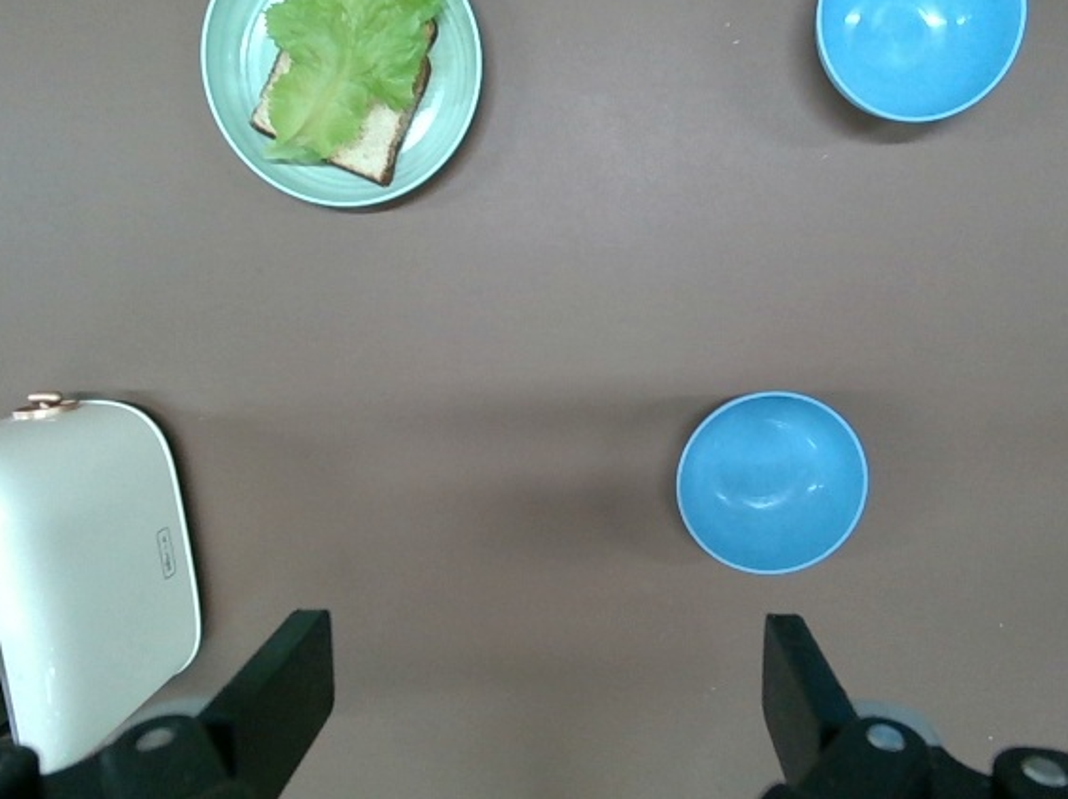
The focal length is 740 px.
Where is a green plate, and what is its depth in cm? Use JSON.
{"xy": [237, 44], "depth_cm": 52.2}
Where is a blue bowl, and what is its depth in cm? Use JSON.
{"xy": [921, 19], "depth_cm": 50.6}
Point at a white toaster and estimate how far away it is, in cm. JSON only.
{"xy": [93, 609], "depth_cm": 46.9}
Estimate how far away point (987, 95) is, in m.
0.521
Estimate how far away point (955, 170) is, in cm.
53.0
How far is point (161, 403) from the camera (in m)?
0.571
